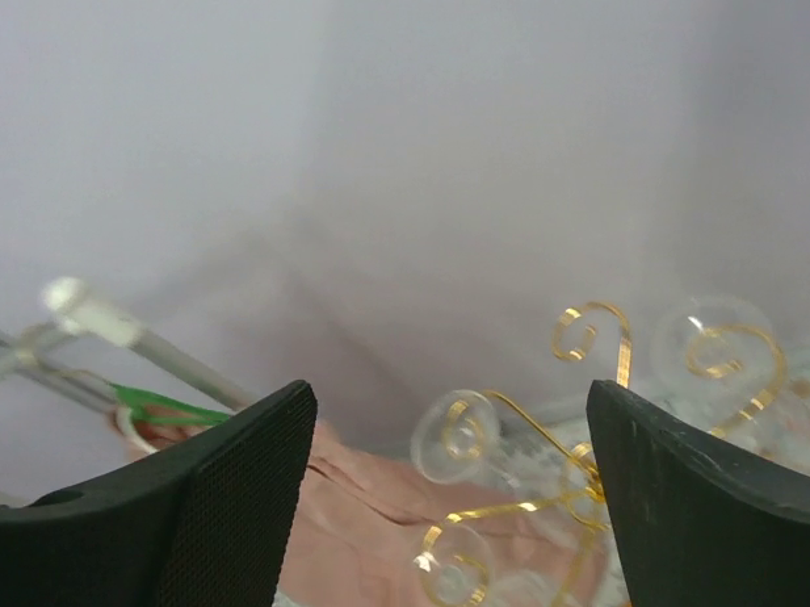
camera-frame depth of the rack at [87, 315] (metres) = 0.406
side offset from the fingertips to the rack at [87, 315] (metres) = left by 0.264
